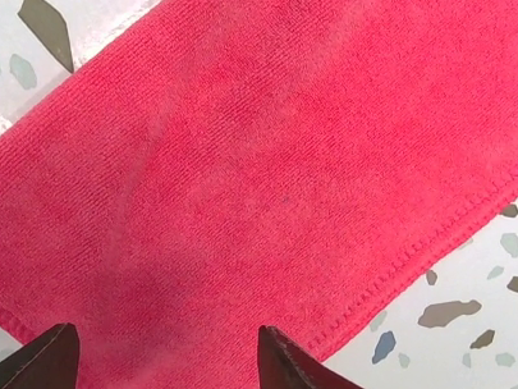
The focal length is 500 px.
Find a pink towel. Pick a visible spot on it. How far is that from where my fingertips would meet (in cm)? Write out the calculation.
Where the fingertips would meet: at (166, 334), depth ≈ 14.8 cm
Pink towel: at (329, 108), depth ≈ 18.5 cm
Ahead = object depth - fingertip depth = 18.5 - 14.8 = 3.7 cm
Right of the fingertips ≈ 5.9 cm
Down from the fingertips ≈ -7.8 cm
Total distance = √(ahead² + right² + down²) = √(3.7² + 5.9² + (-7.8)²) = 10.5 cm
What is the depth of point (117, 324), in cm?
18.9
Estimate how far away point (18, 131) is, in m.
0.167
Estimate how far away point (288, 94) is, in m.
0.179
